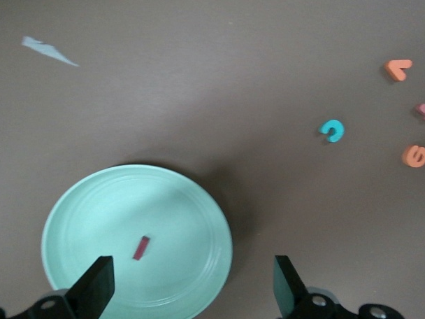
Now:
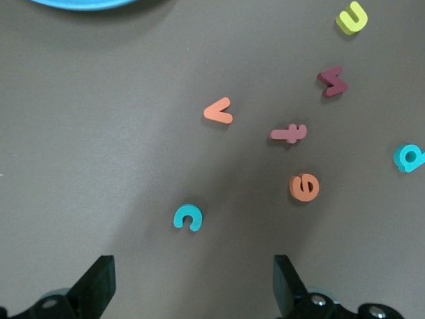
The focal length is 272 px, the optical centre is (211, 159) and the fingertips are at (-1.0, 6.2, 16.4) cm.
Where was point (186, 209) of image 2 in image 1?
[335, 123]
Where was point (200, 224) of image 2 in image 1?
[338, 140]
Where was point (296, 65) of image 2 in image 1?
out of view
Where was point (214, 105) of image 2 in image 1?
[399, 61]
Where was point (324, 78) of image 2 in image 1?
out of view
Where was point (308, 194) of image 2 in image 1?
[415, 162]
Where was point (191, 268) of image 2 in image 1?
[311, 166]
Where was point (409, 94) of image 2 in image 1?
out of view
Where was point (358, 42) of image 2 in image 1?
out of view
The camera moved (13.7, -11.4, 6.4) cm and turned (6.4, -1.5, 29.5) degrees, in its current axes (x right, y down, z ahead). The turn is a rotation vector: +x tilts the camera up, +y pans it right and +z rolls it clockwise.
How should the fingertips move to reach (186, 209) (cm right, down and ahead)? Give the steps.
Match in image 1: (335, 123)
Lens distortion: small
With the camera's turn undone = (335, 123) rotated by (-6.4, 1.5, -29.5) degrees = (315, 95)
Disparity in x = 315 - 186 = 129 px
Pixels from centre = 315 - 211 = 104 px
Depth = (focal length * move right - pixels from centre * move ahead) / disparity = (272 * 13.7 - 104 * 6.4) / 129 = (3726.4 - 665.6) / 129 = 3060.8 / 129 = 23.7 cm
Right of the camera = (x - centre x) * depth / focal length = (186 - 211) * 23.7 / 272 = -2.2 cm
Down from the camera = (y - centre y) * depth / focal length = (209 - 159) * 23.7 / 272 = 4.4 cm
Offset = (right, down, depth) - fingertips = (-2.2, 4.4, 23.7) - (-1.0, 6.2, 16.4) = (-1.2, -1.8, 7.3) cm
Between the fingers? no
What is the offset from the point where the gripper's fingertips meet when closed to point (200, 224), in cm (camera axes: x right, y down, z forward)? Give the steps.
Match in image 1: (338, 140)
Lens distortion: small
With the camera's turn undone = (338, 140) rotated by (-6.4, 1.5, -29.5) degrees = (326, 107)
Disparity in x = 326 - 200 = 126 px
Pixels from centre = 326 - 211 = 115 px
Depth = (focal length * move right - pixels from centre * move ahead) / disparity = (272 * 13.7 - 115 * 6.4) / 126 = (3726.4 - 736) / 126 = 2990.4 / 126 = 23.7 cm
Right of the camera = (x - centre x) * depth / focal length = (200 - 211) * 23.7 / 272 = -1.0 cm
Down from the camera = (y - centre y) * depth / focal length = (224 - 159) * 23.7 / 272 = 5.7 cm
Offset = (right, down, depth) - fingertips = (-1.0, 5.7, 23.7) - (-1.0, 6.2, 16.4) = (0.0, -0.5, 7.3) cm
Between the fingers? no
